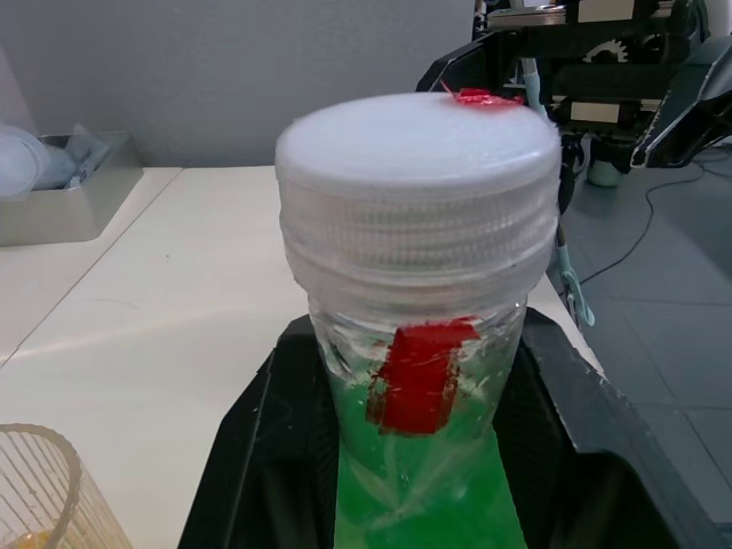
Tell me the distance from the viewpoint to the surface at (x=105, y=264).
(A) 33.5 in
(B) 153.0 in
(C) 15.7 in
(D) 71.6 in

C

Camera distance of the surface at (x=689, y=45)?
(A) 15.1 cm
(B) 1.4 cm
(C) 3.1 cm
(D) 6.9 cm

A

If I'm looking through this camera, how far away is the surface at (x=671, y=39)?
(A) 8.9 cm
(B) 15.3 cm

B

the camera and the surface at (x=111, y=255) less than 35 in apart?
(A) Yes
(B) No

A

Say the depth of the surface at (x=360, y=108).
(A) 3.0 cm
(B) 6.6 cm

B

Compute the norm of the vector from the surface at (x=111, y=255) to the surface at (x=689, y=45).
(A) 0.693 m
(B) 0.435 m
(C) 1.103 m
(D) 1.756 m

B

